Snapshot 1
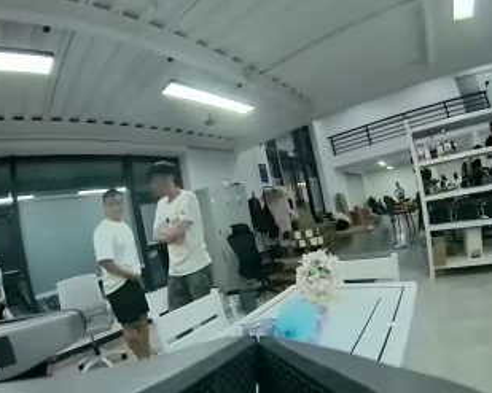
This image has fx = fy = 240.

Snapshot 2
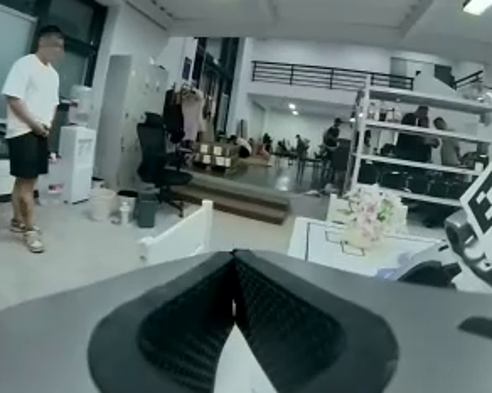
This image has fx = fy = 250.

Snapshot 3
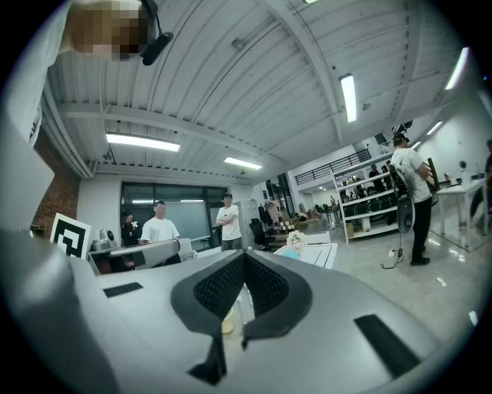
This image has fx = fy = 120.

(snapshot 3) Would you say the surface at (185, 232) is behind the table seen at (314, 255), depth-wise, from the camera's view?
Yes.

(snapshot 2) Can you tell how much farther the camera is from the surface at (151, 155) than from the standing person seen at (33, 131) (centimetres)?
Roughly 137 cm.

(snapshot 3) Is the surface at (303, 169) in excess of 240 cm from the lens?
Yes.

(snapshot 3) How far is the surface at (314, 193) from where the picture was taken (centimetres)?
Roughly 574 cm.

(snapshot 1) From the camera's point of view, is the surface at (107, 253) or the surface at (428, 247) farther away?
The surface at (428, 247).

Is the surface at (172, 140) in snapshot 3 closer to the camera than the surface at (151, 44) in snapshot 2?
Yes.

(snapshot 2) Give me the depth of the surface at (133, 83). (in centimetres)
Roughly 279 cm.

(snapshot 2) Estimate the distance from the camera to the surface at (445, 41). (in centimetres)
Roughly 266 cm.

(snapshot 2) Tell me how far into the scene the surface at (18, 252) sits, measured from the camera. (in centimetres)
Roughly 144 cm.

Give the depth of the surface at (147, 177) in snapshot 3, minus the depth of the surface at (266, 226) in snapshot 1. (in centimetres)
-218 cm.

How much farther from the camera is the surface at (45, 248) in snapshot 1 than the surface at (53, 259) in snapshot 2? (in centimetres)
100 cm.

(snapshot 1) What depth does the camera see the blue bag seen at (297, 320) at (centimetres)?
Roughly 55 cm.

